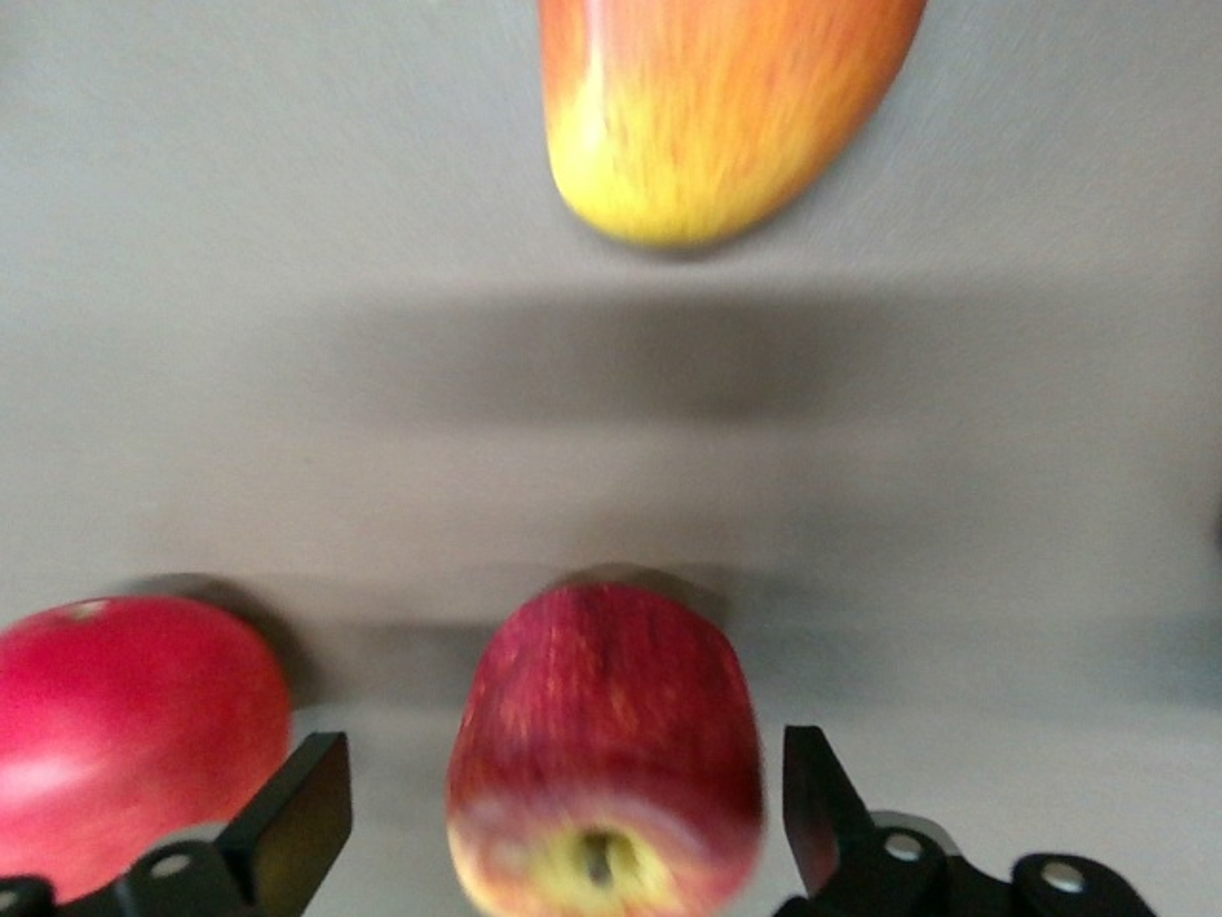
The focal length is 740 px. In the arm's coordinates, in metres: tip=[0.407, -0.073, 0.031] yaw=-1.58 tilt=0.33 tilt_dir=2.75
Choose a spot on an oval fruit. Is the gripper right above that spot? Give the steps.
Oval fruit: at (697, 113)
Going straight down, the gripper lands at: (570, 746)
Offset right in the image ≈ 0.026 m
Offset up in the image ≈ 0.126 m
Image right, in the arm's axes = (cos(yaw), sin(yaw)) = (cos(-1.58), sin(-1.58)) = (-0.009, -1.000)
Image up, in the arm's axes = (-sin(yaw), cos(yaw)) = (1.000, -0.009)
Move = offset right × image right + offset up × image up = 0.026 × (-0.009, -1.000) + 0.126 × (1.000, -0.009) = (0.126, -0.027) m
Target = tip + move = (0.407, -0.073) + (0.126, -0.027) = (0.533, -0.100) m
Length of the move = √(0.126² + (-0.027)²) = 0.129 m
Lined up (within 0.02 m)? 0.129 ≥ 0.02, so no
